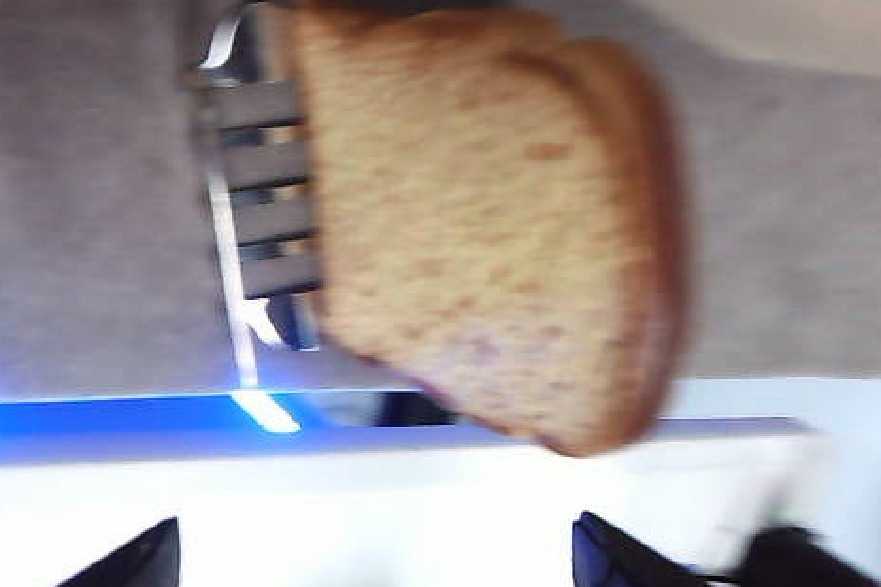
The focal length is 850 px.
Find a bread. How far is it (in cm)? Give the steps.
Location: (497, 219)
Opposite edges: (489, 12), (489, 427)
Span in the image = 427 - 12 = 415 px
Real span ≈ 10.7 cm
Depth = focal length × real span / span in the image = 850 × 10.7 / 415 = 21.9 cm
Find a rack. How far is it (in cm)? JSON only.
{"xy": [255, 180], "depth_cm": 28.2}
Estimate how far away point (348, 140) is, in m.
0.260
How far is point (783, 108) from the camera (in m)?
0.374
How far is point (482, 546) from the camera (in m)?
0.394
